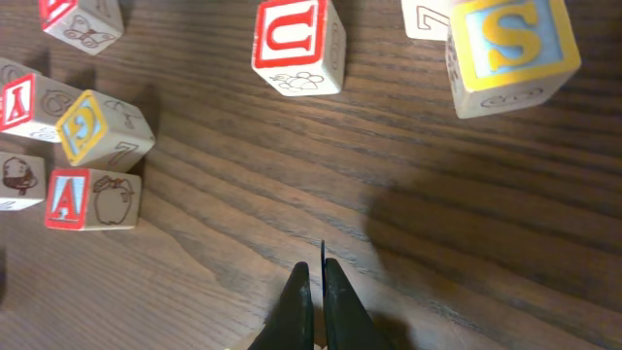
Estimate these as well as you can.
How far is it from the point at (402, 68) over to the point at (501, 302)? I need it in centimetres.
9.8 centimetres
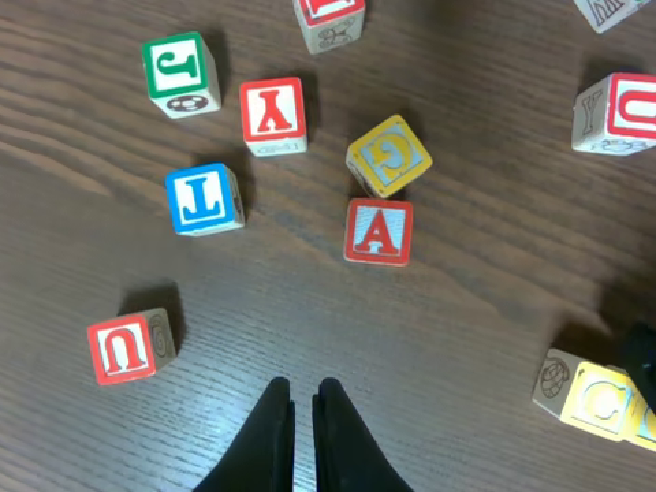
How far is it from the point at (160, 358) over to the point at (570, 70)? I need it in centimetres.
26.4 centimetres
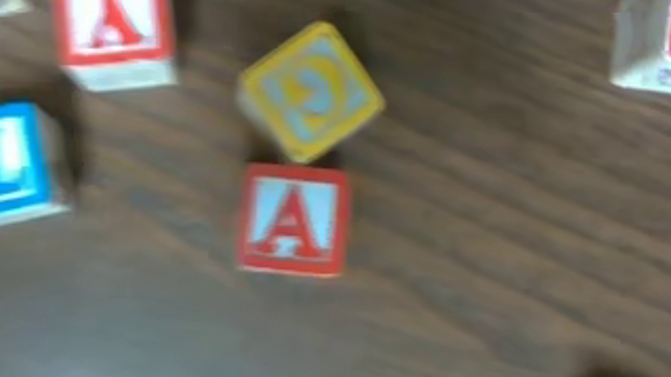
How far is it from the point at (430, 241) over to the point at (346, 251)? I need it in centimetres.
2.8 centimetres
